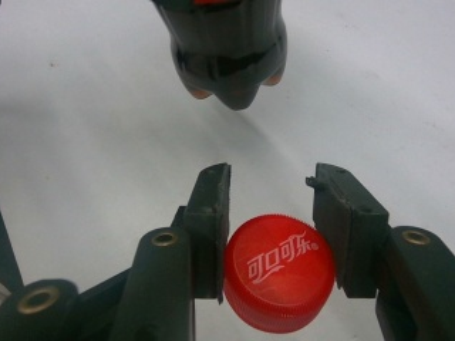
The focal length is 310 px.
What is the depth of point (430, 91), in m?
0.219
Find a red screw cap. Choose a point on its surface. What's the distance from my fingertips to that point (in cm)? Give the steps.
Where the fingertips would meet: at (269, 188), depth ≈ 11.2 cm
Red screw cap: at (279, 273), depth ≈ 7.6 cm
Forward = object depth − fingertip depth = 7.6 − 11.2 = -3.6 cm
Right of the fingertips ≈ 0.0 cm
Down from the fingertips ≈ 1.9 cm
Distance = √(forward² + right² + down²) = √((-3.6)² + 0.0² + 1.9²) = 4.1 cm
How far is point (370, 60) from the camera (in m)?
0.241
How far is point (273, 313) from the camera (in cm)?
7.2
